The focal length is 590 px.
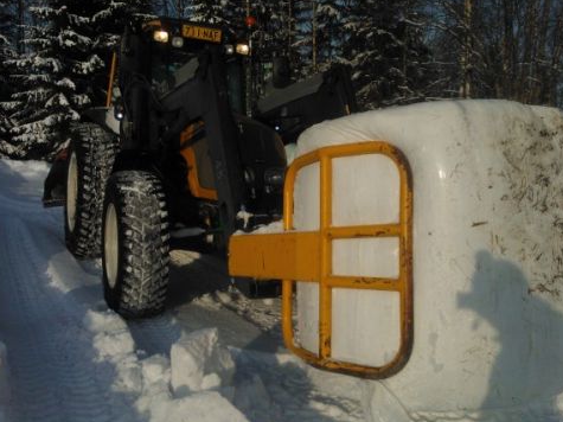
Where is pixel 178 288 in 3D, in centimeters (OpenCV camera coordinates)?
(-91, 68, 522)

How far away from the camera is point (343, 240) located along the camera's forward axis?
2576 millimetres

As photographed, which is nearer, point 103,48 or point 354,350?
point 354,350

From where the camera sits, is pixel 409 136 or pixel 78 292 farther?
pixel 78 292

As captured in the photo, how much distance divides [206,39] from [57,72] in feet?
55.0

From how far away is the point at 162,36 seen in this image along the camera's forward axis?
5096mm

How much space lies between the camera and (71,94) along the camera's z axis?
20.6 meters

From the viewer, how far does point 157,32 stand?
16.8 feet

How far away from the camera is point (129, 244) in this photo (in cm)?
397

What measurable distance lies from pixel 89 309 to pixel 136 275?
490 mm

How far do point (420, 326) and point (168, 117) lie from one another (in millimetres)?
3156

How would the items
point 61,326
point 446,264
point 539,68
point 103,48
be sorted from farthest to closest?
point 103,48
point 539,68
point 61,326
point 446,264

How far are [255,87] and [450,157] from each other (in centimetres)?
362

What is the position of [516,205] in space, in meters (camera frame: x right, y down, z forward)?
(0.93, -0.02, 2.37)

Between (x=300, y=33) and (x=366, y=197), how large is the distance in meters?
21.9

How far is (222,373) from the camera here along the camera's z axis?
282cm

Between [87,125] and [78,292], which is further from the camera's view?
[87,125]

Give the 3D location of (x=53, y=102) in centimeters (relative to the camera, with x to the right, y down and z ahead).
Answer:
(-786, -375, 2024)

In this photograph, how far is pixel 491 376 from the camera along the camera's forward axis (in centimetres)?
234

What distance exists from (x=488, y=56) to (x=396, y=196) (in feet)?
24.2

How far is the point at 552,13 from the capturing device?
366 inches

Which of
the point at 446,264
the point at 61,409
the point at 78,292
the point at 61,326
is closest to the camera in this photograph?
the point at 446,264

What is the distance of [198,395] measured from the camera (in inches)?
99.5
